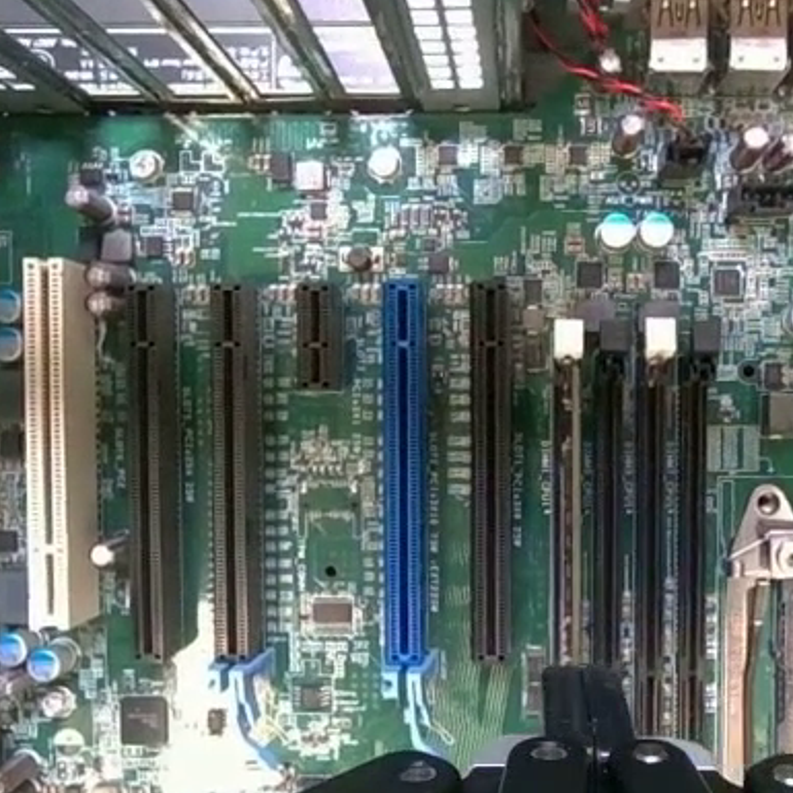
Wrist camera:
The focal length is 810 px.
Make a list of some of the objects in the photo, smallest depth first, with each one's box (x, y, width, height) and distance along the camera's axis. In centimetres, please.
- white PCI slot: [23, 257, 78, 371], 18.5 cm
- black PCIe slot: [676, 356, 37, 386], 18.6 cm
- blue PCIe slot: [383, 278, 45, 391], 19.3 cm
- blue silver capacitor: [25, 636, 55, 48], 19.3 cm
- black PCIe slot: [210, 284, 54, 375], 19.4 cm
- black PCIe slot: [126, 284, 59, 377], 19.5 cm
- black PCIe slot: [634, 363, 35, 372], 19.5 cm
- black RAM slot: [295, 282, 51, 109], 19.5 cm
- black PCIe slot: [470, 280, 43, 381], 19.6 cm
- black PCIe slot: [591, 352, 35, 315], 19.6 cm

